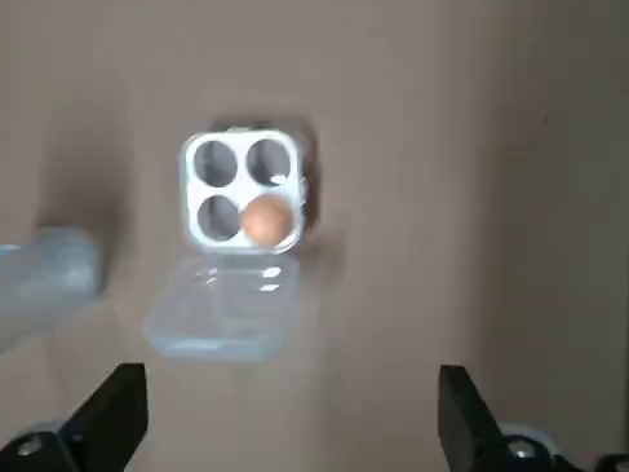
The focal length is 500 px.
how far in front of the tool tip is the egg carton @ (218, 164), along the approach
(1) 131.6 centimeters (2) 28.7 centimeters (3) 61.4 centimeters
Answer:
2
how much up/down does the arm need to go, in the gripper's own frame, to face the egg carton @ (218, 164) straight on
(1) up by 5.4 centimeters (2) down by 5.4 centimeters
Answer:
1
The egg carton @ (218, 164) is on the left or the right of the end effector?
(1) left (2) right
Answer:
1
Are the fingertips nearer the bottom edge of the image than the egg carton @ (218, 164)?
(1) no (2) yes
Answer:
2
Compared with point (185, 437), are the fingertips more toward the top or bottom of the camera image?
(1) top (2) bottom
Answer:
1
